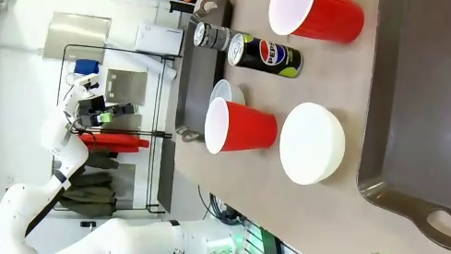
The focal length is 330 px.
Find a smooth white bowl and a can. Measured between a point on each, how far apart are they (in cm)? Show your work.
Smooth white bowl: at (312, 137), depth ~ 44.6 cm
Can: at (250, 53), depth ~ 48.1 cm
Difference across the image ~ 15.6 cm
Depth difference = 48.1 - 44.6 = 3.5 cm
Straight-line distance = sqrt(difference across the image**2 + depth difference**2) = sqrt(15.6**2 + 3.5**2) = 16.0 cm
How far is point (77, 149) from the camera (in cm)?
93.3
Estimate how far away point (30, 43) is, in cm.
369.4
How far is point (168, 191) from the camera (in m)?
4.030
